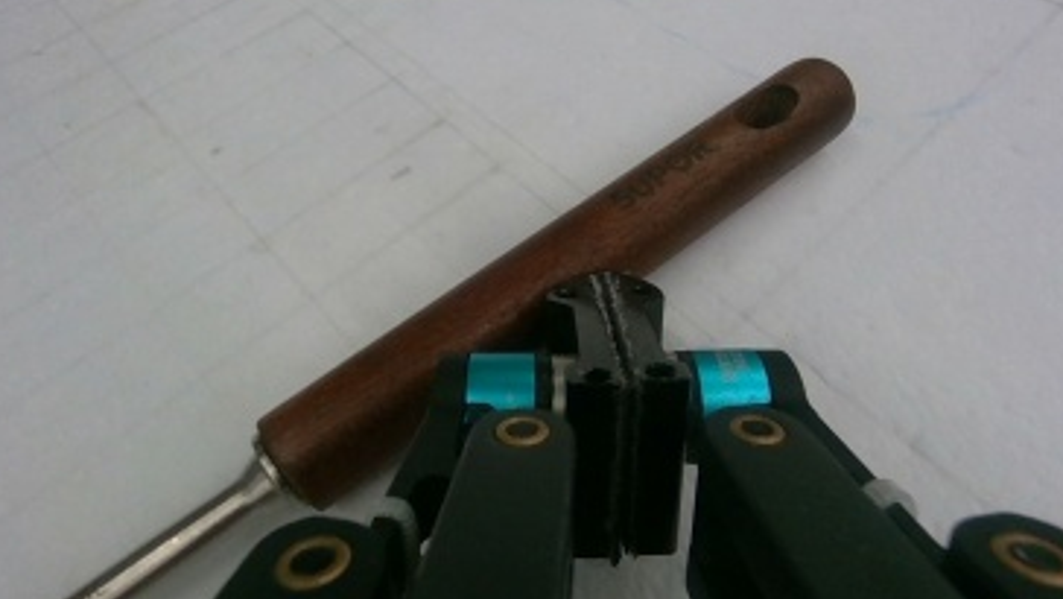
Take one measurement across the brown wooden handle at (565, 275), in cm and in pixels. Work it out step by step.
True span ~ 12.7 cm
Endpoints: (282, 469), (849, 82)
Apparent span = sqrt((849 - 282)**2 + (469 - 82)**2) = 686 px
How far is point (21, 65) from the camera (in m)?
0.161
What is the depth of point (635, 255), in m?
0.113
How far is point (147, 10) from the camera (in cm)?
17.1
